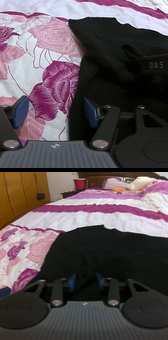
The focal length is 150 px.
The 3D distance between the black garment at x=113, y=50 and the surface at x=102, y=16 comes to 19.7 cm.
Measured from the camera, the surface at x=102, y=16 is 38.1 cm away.
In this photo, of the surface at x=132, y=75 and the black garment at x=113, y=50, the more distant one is the black garment at x=113, y=50.
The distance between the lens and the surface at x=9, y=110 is 9.8 cm.
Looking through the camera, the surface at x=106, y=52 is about 21.7 cm away.
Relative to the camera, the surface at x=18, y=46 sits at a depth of 20.5 cm.
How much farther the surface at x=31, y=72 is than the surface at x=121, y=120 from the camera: 7.7 cm.
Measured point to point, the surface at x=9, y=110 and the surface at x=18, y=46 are 13.8 cm apart.
